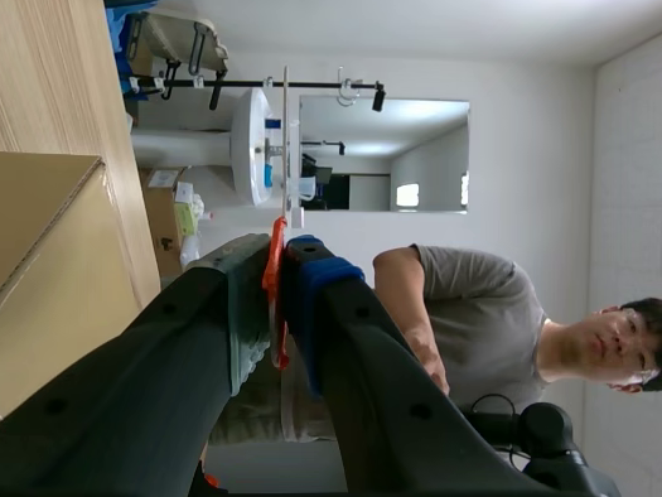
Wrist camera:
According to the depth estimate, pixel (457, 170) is 2.58 metres from the camera.
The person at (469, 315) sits 1.05 metres from the camera.
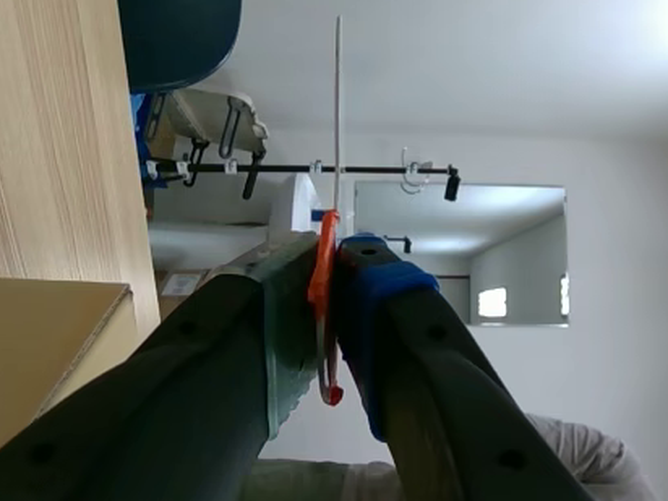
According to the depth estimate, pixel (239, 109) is 2.03 metres from the camera.
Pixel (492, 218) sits 2.69 metres from the camera.
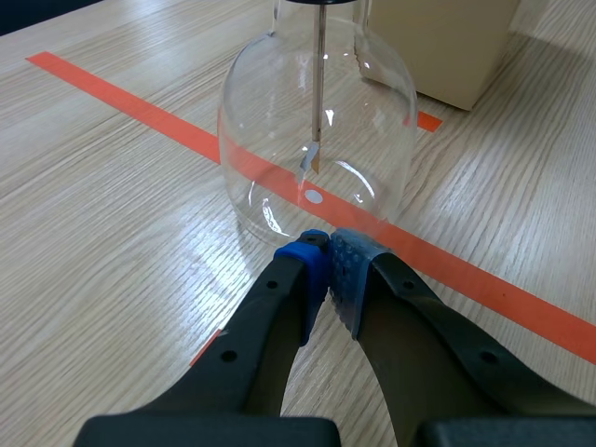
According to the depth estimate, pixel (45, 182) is 0.22 metres from the camera.
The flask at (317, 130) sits 0.14 metres from the camera.
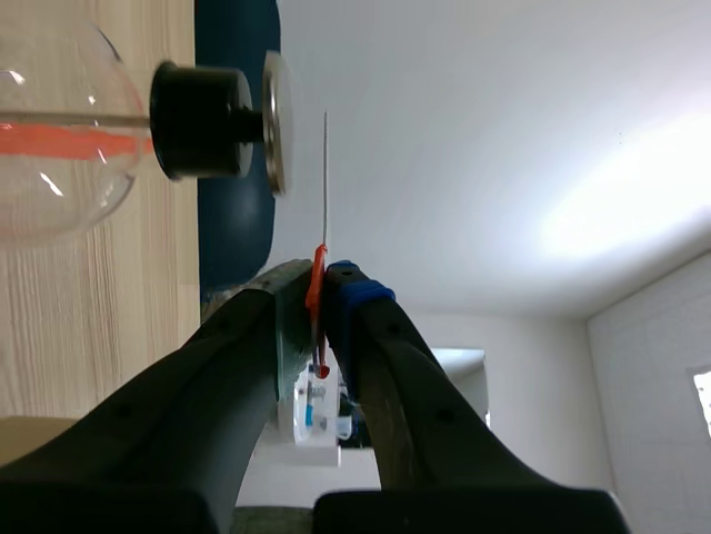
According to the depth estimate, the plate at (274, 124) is 0.13 metres from the camera.
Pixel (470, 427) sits 0.06 metres from the camera.
